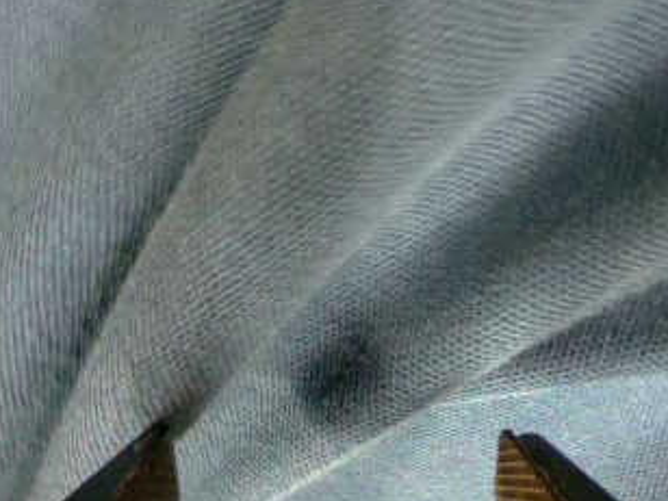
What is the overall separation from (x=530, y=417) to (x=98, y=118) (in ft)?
0.28

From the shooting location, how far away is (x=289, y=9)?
94 millimetres

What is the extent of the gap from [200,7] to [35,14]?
2.6 cm

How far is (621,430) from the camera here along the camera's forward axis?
12.4 centimetres

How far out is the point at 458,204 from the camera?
10.4 centimetres

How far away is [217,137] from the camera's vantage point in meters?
0.10

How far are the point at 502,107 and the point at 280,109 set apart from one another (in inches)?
1.21

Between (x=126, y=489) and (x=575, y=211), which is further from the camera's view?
(x=575, y=211)

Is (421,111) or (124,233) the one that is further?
(124,233)

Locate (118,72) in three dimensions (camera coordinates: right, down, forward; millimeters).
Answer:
(-32, -27, 105)

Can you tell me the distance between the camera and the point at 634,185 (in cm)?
9.7

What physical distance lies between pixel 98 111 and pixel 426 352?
63mm

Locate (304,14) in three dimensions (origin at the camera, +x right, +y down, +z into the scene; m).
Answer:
(-0.004, -0.032, 0.094)

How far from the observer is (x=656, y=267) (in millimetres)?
101

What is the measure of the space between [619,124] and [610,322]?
31mm

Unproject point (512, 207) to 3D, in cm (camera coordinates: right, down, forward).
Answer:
(2.7, -0.7, 10.3)

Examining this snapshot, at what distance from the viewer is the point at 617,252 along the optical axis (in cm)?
10.0

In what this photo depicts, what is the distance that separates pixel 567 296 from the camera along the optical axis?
0.343ft

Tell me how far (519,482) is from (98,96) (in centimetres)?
8.1

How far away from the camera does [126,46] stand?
102mm

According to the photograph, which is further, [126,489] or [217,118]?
[217,118]
